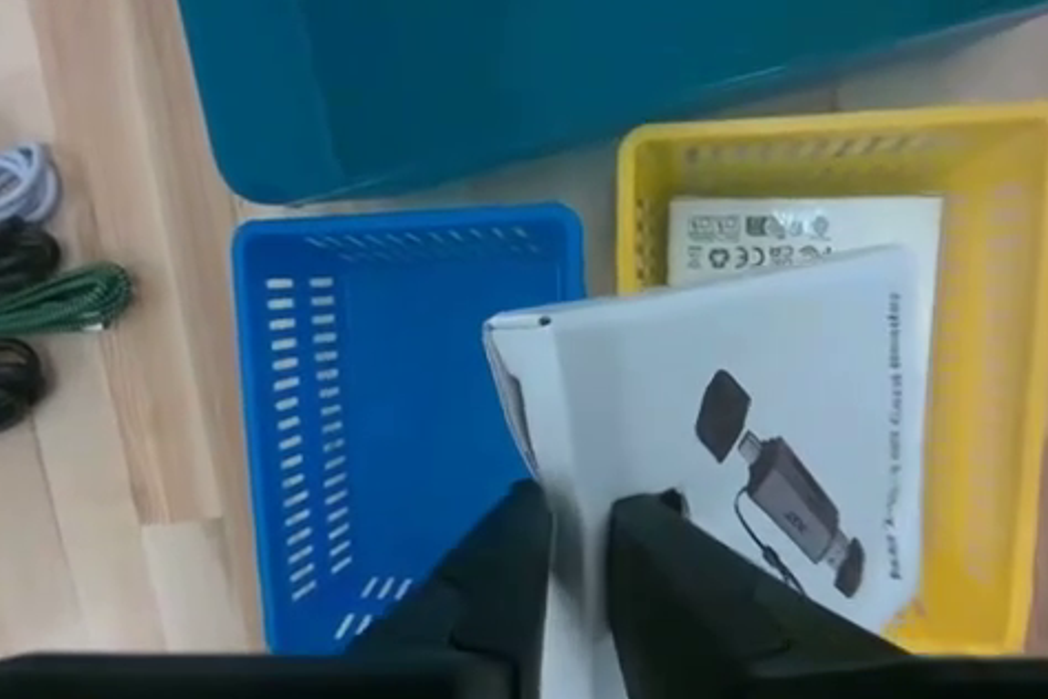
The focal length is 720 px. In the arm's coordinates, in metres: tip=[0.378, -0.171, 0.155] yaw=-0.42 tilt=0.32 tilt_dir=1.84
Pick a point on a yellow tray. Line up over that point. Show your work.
Yellow tray: pixel (1024, 361)
Spot straight below the gripper: (630, 388)
Error right in the image ≈ 0.109 m
Error up in the image ≈ 0.017 m
Image right, in the arm's axes = (cos(yaw), sin(yaw)) = (cos(-0.42), sin(-0.42)) = (0.913, -0.408)
Image up, in the arm's axes = (-sin(yaw), cos(yaw)) = (0.408, 0.913)
Move = error right * image right + error up * image up = 0.109 * (0.913, -0.408) + 0.017 * (0.408, 0.913) = (0.106, -0.029) m
New position = tip + move = (0.378, -0.171) + (0.106, -0.029) = (0.484, -0.200) m
Distance to move = sqrt(0.106^2 + (-0.029)^2) = 0.110 m
Already lined up (within 0.02 m)? 0.110 >= 0.02, so no
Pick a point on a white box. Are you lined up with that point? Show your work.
White box: pixel (748, 434)
Spot straight below the gripper: (630, 388)
Error right in the image ≈ 0.028 m
Error up in the image ≈ 0.007 m (measured parallel to the ground, though from here the point appears below the landing spot)
Image right, in the arm's axes = (cos(yaw), sin(yaw)) = (cos(-0.42), sin(-0.42)) = (0.913, -0.408)
Image up, in the arm's axes = (-sin(yaw), cos(yaw)) = (0.408, 0.913)
Move = error right * image right + error up * image up = 0.028 * (0.913, -0.408) + 0.007 * (0.408, 0.913) = (0.028, -0.005) m
New position = tip + move = (0.378, -0.171) + (0.028, -0.005) = (0.406, -0.176) m
Distance to move = sqrt(0.028^2 + (-0.005)^2) = 0.028 m
Lined up (within 0.02 m)? 0.028 >= 0.02, so no
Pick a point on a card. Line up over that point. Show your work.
Card: pixel (803, 233)
Spot straight below the gripper: (630, 388)
Error right in the image ≈ 0.056 m
Error up in the image ≈ 0.054 m
Image right, in the arm's axes = (cos(yaw), sin(yaw)) = (cos(-0.42), sin(-0.42)) = (0.913, -0.408)
Image up, in the arm's axes = (-sin(yaw), cos(yaw)) = (0.408, 0.913)
Move = error right * image right + error up * image up = 0.056 * (0.913, -0.408) + 0.054 * (0.408, 0.913) = (0.073, 0.026) m
New position = tip + move = (0.378, -0.171) + (0.073, 0.026) = (0.451, -0.145) m
Distance to move = sqrt(0.073^2 + 0.026^2) = 0.077 m
Already lined up (within 0.02 m)? 0.077 >= 0.02, so no
